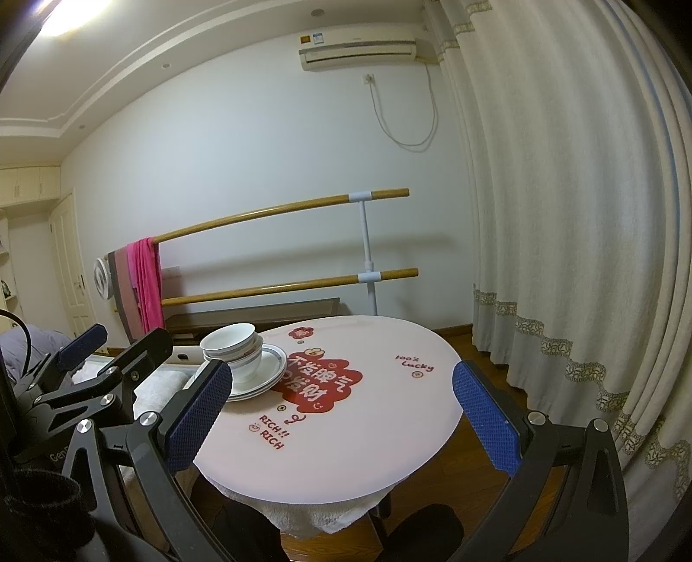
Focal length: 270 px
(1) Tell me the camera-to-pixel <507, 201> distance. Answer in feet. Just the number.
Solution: 3.4
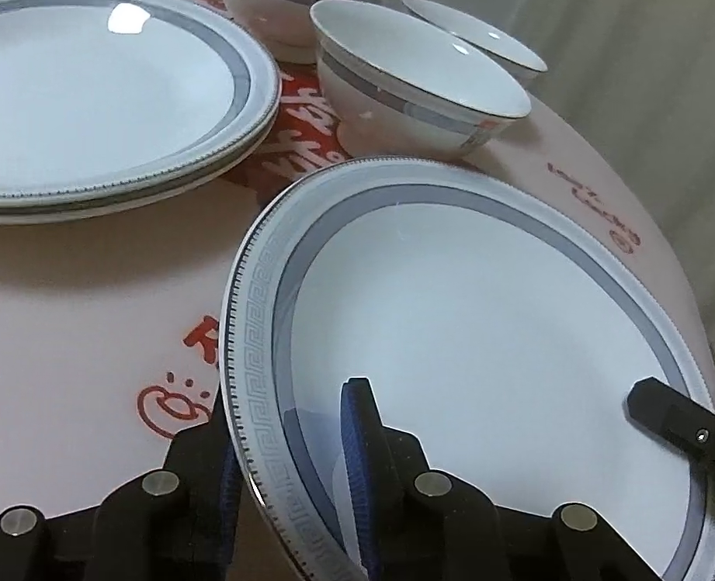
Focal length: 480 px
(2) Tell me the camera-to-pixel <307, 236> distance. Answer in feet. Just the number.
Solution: 0.5
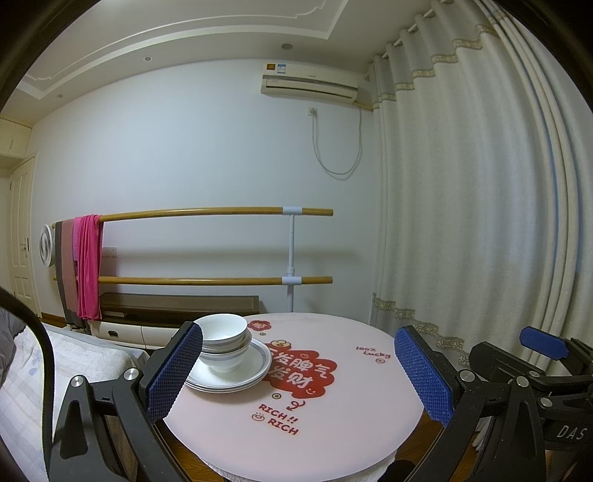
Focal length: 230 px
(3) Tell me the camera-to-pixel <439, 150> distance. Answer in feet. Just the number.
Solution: 3.2
